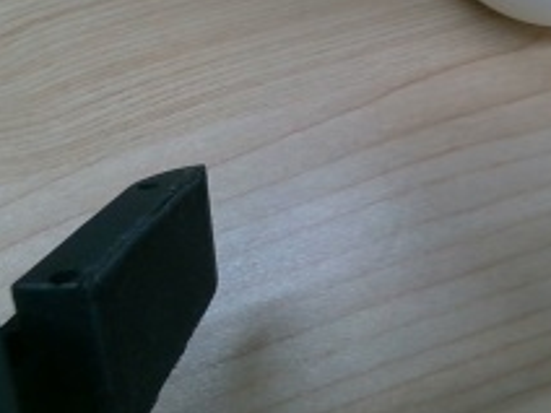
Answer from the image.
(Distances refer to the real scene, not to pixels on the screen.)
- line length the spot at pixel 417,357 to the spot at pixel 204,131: 7 cm.
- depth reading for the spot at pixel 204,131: 14 cm.
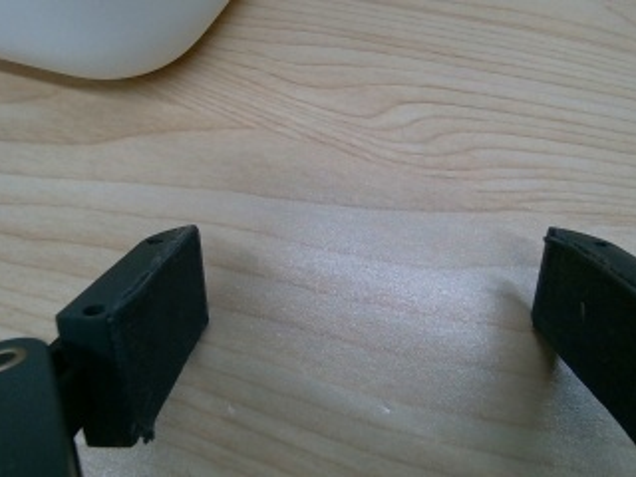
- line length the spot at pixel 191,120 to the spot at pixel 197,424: 8 cm.
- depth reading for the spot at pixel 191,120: 13 cm.
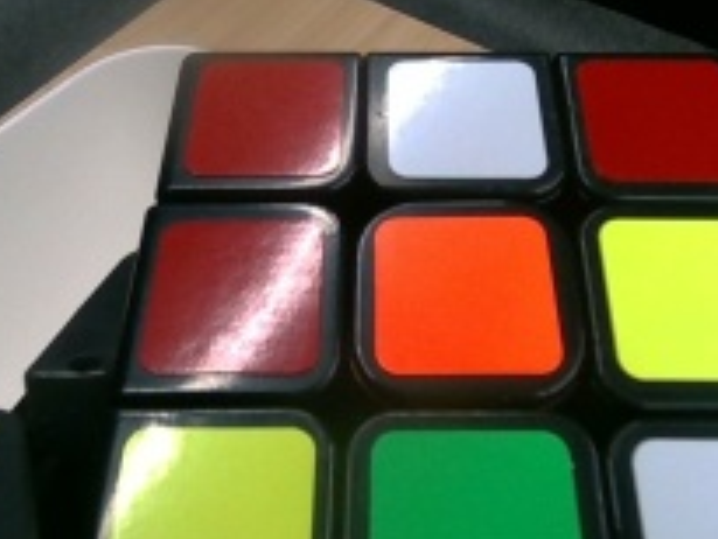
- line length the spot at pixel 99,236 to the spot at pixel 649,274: 25 cm.
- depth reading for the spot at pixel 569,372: 7 cm.
